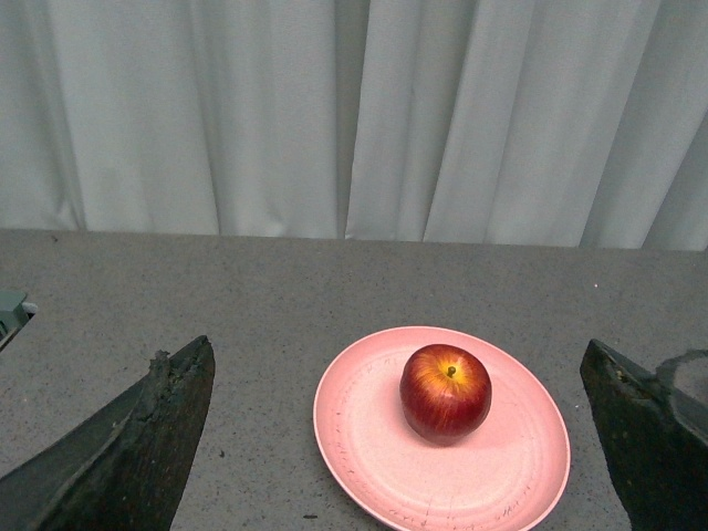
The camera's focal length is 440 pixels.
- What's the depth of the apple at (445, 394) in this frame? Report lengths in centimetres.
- 35.8 cm.
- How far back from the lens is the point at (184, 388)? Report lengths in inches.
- Close to 3.2 in.
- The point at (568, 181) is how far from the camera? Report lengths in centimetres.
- Estimated at 66.7 cm.
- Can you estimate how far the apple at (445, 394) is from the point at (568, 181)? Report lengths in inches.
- 18.2 in
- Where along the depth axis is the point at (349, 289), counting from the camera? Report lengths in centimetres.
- Roughly 59.1 cm.
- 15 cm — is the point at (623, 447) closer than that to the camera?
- Yes.
